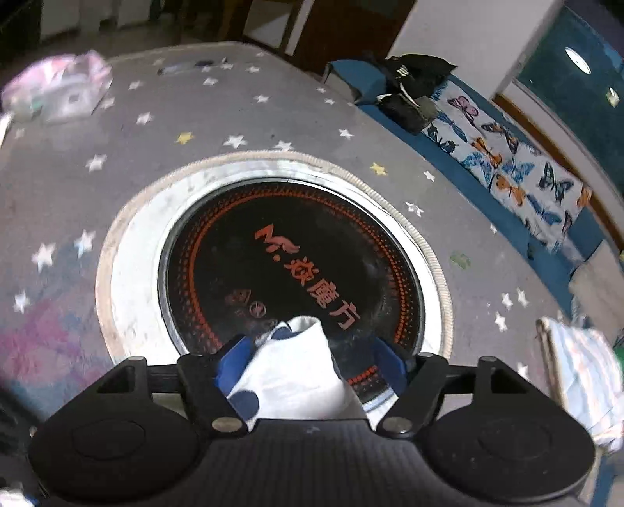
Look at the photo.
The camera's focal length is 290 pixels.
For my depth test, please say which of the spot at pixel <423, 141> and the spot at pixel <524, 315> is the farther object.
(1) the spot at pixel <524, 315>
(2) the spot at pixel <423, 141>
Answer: 2
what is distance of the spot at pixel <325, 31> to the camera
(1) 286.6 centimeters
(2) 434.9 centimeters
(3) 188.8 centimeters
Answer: 3
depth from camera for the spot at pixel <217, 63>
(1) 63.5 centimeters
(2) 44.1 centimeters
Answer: 2
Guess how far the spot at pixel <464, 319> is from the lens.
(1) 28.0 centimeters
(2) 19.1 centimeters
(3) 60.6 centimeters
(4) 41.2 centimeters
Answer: 1
